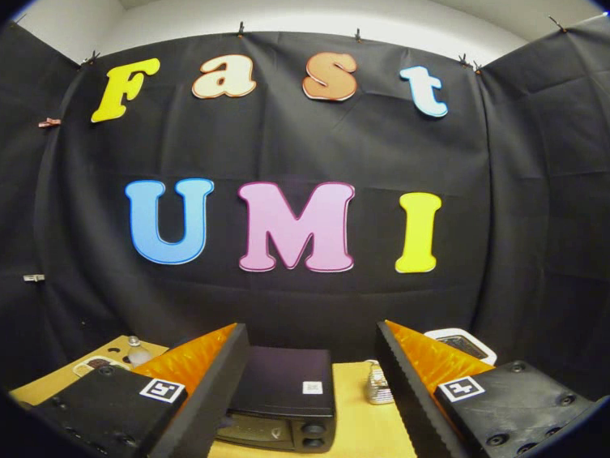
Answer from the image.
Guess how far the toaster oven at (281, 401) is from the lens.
32.0 cm

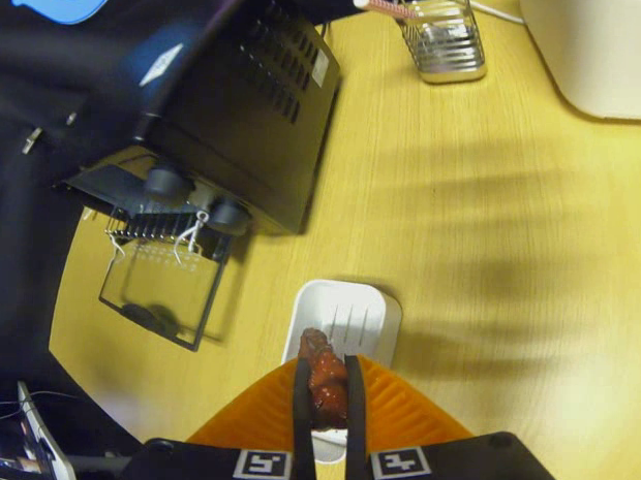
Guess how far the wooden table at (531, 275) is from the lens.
22.1 cm

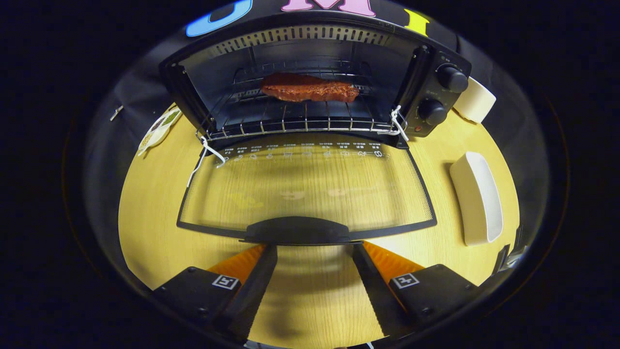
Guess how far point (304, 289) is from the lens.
13.1 cm

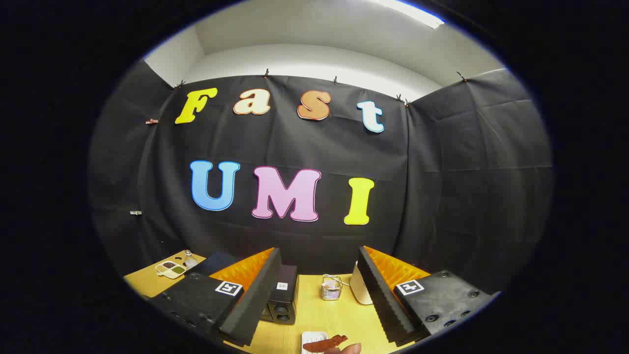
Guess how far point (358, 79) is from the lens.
100.5 cm

